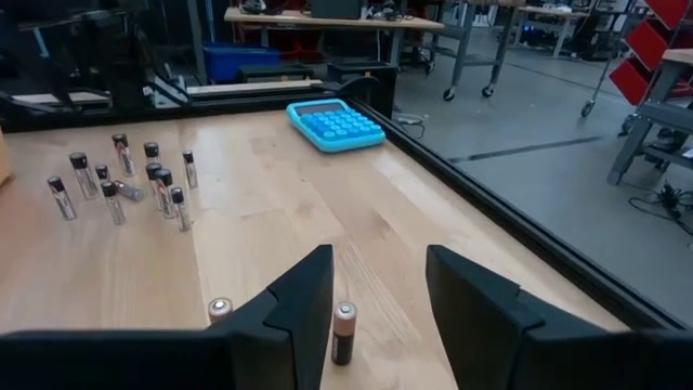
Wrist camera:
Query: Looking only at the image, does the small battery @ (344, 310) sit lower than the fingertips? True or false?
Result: True
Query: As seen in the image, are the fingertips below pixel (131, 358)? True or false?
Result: False
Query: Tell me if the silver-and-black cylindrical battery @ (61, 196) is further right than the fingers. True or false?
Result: False
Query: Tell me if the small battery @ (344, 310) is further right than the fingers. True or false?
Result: False
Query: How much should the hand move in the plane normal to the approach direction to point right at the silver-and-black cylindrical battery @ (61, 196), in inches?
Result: Left 11.0 in, then down 2.3 in
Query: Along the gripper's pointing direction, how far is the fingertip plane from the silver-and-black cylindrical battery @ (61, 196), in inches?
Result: Around 8.2 in
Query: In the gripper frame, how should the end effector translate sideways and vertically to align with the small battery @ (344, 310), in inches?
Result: Left 0.5 in, then down 3.2 in
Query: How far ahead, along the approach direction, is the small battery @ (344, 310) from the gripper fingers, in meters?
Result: Around 0.077 m
